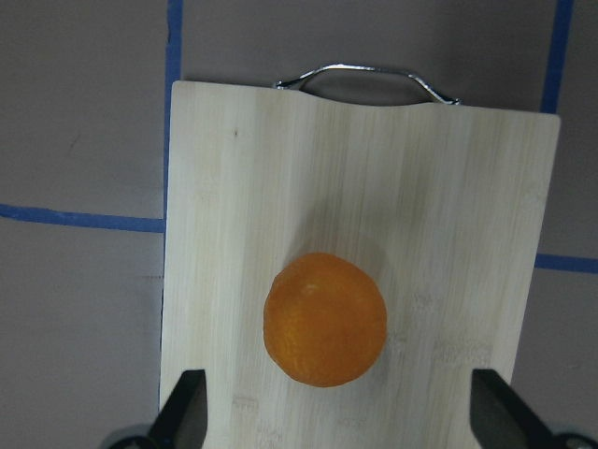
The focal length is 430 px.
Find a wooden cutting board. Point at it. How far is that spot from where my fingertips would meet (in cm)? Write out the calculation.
Where the fingertips would meet: pixel (335, 381), depth: about 16.0 cm
Wooden cutting board: pixel (426, 194), depth: about 27.6 cm
Forward = object depth - fingertip depth = 27.6 - 16.0 = 11.6 cm
Right of the fingertips: about 6.7 cm
Down from the fingertips: about -7.8 cm
Total distance = sqrt(forward^2 + right^2 + down^2) = sqrt(11.6^2 + 6.7^2 + (-7.8)^2) = 15.5 cm
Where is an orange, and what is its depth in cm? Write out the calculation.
Location: (324, 309)
Edge pixels: (301, 382), (348, 262)
Size in the image = sqrt((348 - 301)^2 + (382 - 262)^2) = 129 px
Actual size: about 7.1 cm
Distance = focal length * actual size / size in the image = 430 * 7.1 / 129 = 23.7 cm
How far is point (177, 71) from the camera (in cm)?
28.5
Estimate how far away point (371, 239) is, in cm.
28.3
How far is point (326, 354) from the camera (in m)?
0.225
